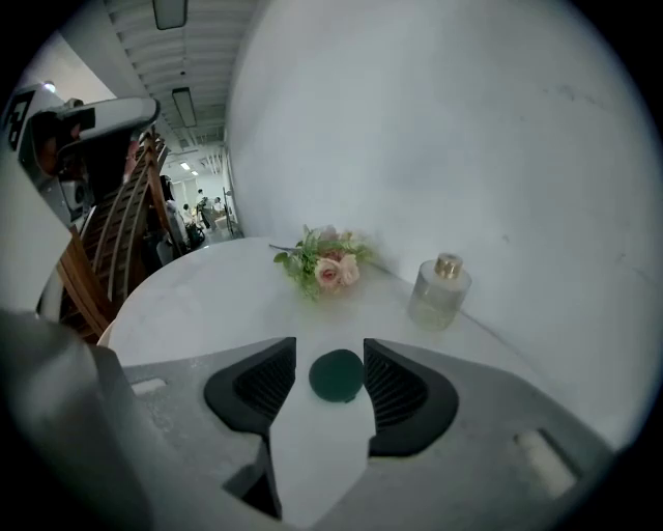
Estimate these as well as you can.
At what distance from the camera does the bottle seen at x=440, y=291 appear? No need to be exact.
About 154 mm.

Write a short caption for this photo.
A gripper hovers over a white table set against a pale wall, with flowers and a glass bottle on top.

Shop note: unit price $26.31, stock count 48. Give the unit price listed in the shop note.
The unit price listed is $26.31.

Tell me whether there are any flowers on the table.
Yes, there are some pink flowers with green leaves on the table.

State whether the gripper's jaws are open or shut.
Slightly open

